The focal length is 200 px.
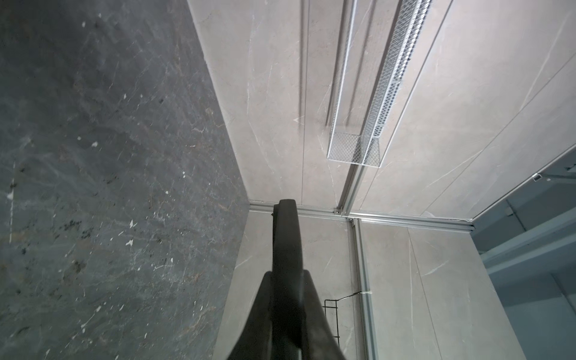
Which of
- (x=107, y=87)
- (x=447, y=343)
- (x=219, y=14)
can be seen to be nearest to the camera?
(x=107, y=87)

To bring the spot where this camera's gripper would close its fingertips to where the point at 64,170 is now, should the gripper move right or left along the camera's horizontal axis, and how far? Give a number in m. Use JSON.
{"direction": "left", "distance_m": 0.219}

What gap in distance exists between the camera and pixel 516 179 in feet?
2.106

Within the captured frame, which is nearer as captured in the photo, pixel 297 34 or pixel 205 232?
pixel 297 34

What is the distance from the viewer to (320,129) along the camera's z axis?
58.8 cm

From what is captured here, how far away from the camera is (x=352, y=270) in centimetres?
76.9

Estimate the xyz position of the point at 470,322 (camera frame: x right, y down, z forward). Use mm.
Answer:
(597, 465, 659)

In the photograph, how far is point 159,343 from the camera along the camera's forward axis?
354 millimetres

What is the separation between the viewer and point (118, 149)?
0.254m

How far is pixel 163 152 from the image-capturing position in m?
0.333

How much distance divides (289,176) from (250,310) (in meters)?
0.686

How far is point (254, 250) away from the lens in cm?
82.6

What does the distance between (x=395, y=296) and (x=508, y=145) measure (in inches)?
21.72

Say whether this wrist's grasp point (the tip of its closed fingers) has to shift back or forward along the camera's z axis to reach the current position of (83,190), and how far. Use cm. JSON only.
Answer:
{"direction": "forward", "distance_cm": 12.3}

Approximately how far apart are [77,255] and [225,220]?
40.4 cm

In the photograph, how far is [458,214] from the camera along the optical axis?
0.819 meters

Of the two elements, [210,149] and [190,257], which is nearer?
[190,257]

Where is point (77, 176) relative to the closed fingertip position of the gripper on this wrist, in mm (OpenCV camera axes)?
(-219, -45, 116)

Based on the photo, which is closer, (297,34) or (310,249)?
(297,34)

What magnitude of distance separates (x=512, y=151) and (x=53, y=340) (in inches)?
37.50

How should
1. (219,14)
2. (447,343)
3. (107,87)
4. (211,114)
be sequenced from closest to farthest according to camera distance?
(107,87) < (219,14) < (211,114) < (447,343)

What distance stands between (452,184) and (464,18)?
508mm

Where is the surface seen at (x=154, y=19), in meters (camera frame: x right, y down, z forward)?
(-0.196, -0.208, 0.297)

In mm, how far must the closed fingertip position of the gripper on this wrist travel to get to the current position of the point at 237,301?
757

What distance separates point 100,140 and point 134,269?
17.6 cm

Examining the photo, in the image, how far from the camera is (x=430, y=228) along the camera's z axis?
854 mm

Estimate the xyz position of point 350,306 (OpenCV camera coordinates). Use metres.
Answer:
(0.219, 0.439, 0.698)
